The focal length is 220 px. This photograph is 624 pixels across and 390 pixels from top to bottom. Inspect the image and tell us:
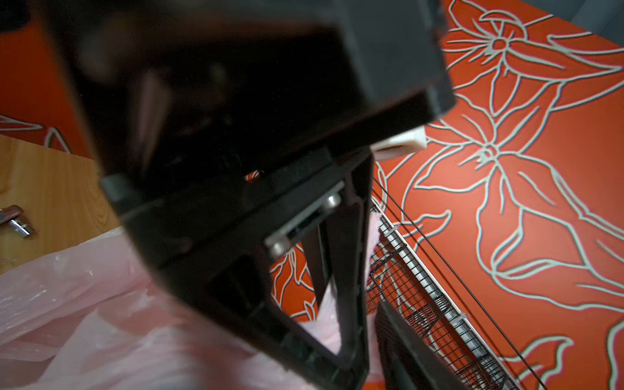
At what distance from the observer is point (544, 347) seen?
0.407 metres

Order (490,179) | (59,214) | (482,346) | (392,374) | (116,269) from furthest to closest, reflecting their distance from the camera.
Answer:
(490,179), (482,346), (59,214), (116,269), (392,374)

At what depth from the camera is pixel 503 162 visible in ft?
1.557

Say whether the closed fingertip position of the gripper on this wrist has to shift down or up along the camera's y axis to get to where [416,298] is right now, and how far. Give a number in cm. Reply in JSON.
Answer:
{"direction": "down", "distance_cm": 17.8}

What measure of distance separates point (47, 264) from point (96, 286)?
0.178 feet

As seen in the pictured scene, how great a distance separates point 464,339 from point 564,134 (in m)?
0.442

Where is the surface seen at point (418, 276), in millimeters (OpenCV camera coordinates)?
(254, 180, 490)

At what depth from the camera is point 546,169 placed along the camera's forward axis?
1.463ft

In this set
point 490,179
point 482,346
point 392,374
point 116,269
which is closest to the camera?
point 392,374

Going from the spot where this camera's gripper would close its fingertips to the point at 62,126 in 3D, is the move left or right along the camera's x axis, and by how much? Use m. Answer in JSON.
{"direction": "left", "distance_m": 0.492}

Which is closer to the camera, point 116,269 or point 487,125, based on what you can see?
point 116,269

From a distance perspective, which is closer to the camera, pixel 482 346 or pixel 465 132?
pixel 482 346

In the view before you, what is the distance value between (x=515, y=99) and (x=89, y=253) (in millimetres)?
831

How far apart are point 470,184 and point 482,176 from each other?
2.9 centimetres

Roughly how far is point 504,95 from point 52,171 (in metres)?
0.934

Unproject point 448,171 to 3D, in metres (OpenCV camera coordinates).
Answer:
(0.336, -0.041, 0.513)

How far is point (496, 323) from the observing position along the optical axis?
0.417m

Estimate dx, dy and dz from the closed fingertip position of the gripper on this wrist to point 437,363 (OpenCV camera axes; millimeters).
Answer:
(37, -5, -33)

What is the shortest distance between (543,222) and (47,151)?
96.0 centimetres

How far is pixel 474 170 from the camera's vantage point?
49.3 cm

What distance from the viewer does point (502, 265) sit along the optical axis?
1.461 ft

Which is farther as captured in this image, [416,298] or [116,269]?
[416,298]

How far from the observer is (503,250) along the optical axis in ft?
1.471

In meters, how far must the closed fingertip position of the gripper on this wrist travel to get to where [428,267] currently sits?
0.503

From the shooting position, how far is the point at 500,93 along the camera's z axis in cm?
50.5

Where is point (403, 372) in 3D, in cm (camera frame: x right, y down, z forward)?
(2.7, 4.7, 6.1)

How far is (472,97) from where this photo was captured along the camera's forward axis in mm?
525
